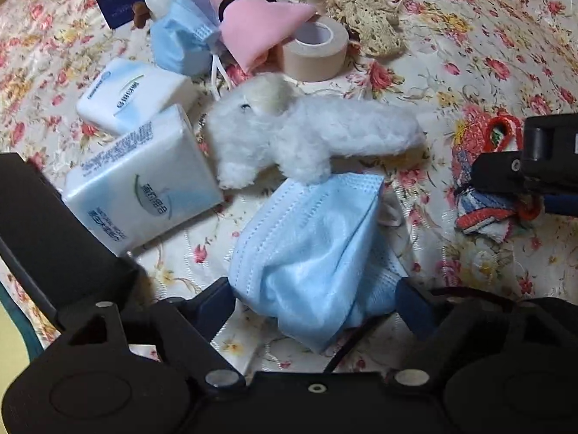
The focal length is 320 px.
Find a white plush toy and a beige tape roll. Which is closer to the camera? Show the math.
White plush toy: pixel (298, 132), depth ≈ 13.9 cm
Beige tape roll: pixel (316, 51), depth ≈ 18.1 cm
Depths: 13.9 < 18.1
Answer: white plush toy
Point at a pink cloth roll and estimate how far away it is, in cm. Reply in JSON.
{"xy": [255, 20], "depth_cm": 17.3}
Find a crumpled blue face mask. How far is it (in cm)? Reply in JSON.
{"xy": [316, 255], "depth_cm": 13.1}
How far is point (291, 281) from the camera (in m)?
0.131
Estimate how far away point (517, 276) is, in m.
0.174
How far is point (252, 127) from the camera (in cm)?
13.8
